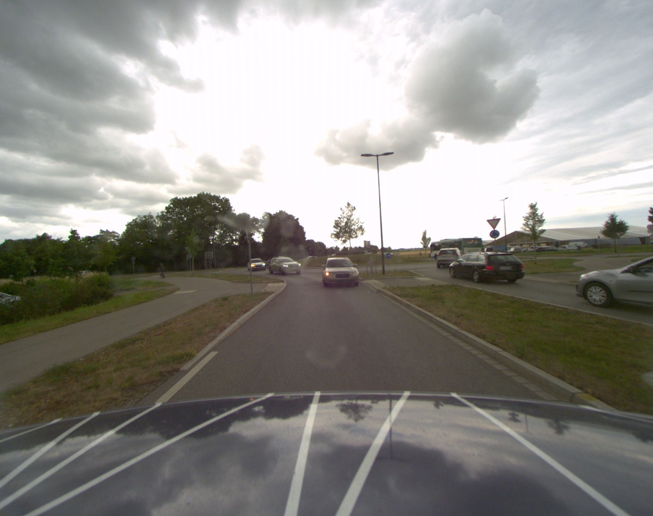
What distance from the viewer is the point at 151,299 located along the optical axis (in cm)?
1184

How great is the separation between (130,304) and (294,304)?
708 centimetres

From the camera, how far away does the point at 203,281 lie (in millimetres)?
20484

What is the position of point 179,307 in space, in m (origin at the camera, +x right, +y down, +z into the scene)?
(-5.40, 1.80, 9.50)

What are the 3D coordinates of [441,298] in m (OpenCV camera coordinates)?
(3.92, 1.37, 9.19)

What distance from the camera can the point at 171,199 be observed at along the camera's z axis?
55141mm

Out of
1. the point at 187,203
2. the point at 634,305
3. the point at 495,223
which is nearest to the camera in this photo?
the point at 634,305

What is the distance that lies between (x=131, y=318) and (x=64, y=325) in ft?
5.35

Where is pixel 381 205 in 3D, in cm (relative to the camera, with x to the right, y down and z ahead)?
(367, -354, 1807)

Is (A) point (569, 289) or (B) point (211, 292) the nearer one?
(A) point (569, 289)

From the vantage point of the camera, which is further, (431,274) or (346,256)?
(346,256)

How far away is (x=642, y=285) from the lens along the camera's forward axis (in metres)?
5.88

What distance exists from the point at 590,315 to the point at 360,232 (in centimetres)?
3217

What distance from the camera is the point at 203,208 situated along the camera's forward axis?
52684mm

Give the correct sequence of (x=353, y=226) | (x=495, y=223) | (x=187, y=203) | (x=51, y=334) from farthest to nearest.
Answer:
(x=187, y=203) → (x=353, y=226) → (x=495, y=223) → (x=51, y=334)

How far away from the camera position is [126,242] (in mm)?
58510

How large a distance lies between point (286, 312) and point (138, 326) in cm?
397

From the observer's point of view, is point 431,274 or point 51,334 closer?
point 51,334

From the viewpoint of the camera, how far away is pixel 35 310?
951 centimetres

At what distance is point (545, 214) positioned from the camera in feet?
76.6

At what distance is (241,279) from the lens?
1994cm

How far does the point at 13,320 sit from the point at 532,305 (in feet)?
55.7

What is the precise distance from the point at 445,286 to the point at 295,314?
795 cm
